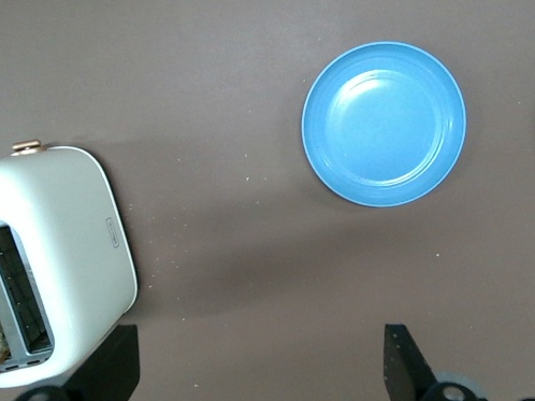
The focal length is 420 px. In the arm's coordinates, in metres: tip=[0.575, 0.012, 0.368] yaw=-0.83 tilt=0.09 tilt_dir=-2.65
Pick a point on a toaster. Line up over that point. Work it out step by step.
Toaster: pixel (33, 211)
Going straight down, the gripper lands at: (287, 171)
Error right in the picture ≈ -0.231 m
Error up in the picture ≈ -0.005 m
Picture right, in the arm's axes = (cos(yaw), sin(yaw)) = (cos(-0.83), sin(-0.83)) = (0.675, -0.738)
Picture up, in the arm's axes = (-sin(yaw), cos(yaw)) = (0.738, 0.675)
Move = error right × picture right + error up × picture up = -0.231 × (0.675, -0.738) + (-0.005) × (0.738, 0.675) = (-0.160, 0.167) m
Goal = tip + move = (0.575, 0.012) + (-0.160, 0.167) = (0.415, 0.179) m
Distance to move = √((-0.160)² + 0.167²) = 0.231 m
Lined up already (within 0.02 m)? 0.231 ≥ 0.02, so no
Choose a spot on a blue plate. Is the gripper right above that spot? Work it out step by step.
Blue plate: pixel (385, 117)
Going straight down, the gripper lands at: (287, 171)
Error right in the picture ≈ 0.122 m
Error up in the picture ≈ 0.066 m
Picture right, in the arm's axes = (cos(yaw), sin(yaw)) = (cos(-0.83), sin(-0.83)) = (0.675, -0.738)
Picture up, in the arm's axes = (-sin(yaw), cos(yaw)) = (0.738, 0.675)
Move = error right × picture right + error up × picture up = 0.122 × (0.675, -0.738) + 0.066 × (0.738, 0.675) = (0.131, -0.045) m
Goal = tip + move = (0.575, 0.012) + (0.131, -0.045) = (0.706, -0.033) m
Distance to move = √(0.131² + (-0.045)²) = 0.139 m
Lined up (within 0.02 m)? 0.139 ≥ 0.02, so no
